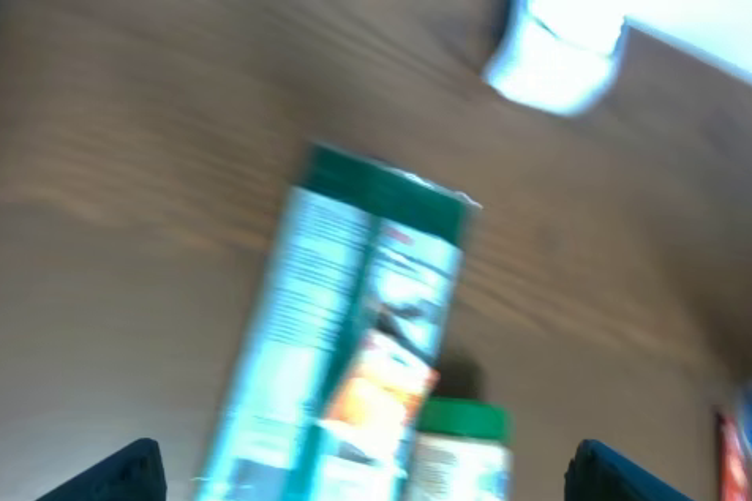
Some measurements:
Q: Is it wrong to say the green packet at (296,500) isn't to the right of the green-lidded Knorr jar?
A: no
Q: Does a tool sliding straight from the green-lidded Knorr jar to the green packet at (296,500) move toward the image's right edge?
A: no
